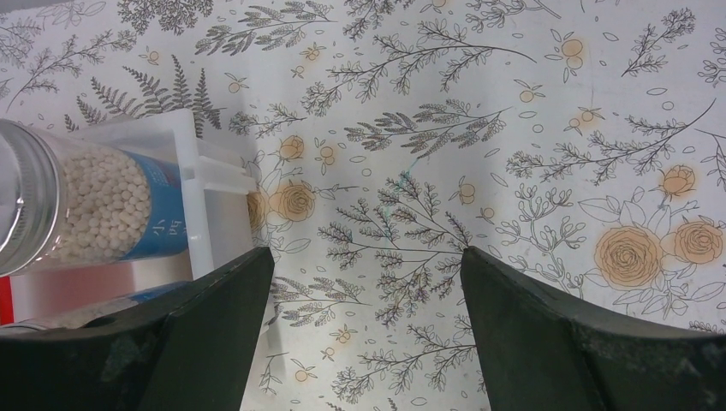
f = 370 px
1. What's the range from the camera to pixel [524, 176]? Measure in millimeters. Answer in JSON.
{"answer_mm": 244}
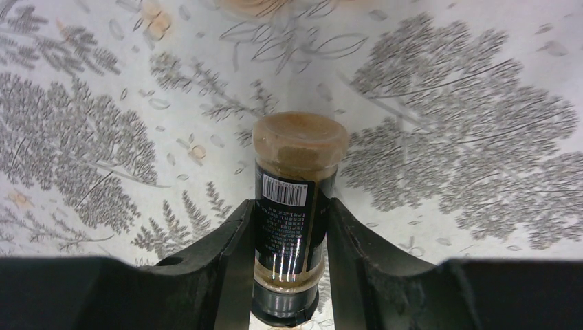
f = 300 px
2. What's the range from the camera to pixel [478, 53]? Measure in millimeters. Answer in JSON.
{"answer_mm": 116}
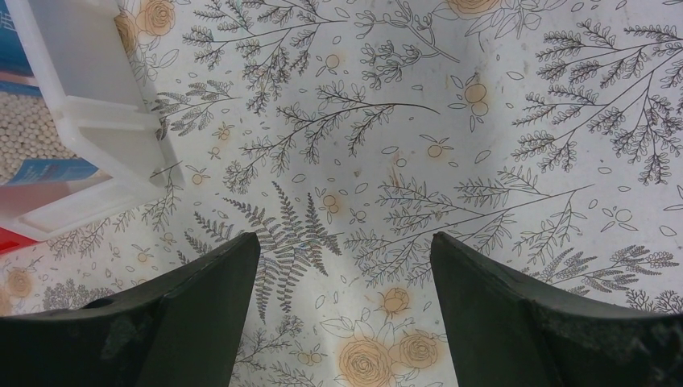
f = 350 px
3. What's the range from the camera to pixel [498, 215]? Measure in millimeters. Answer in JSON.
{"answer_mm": 222}
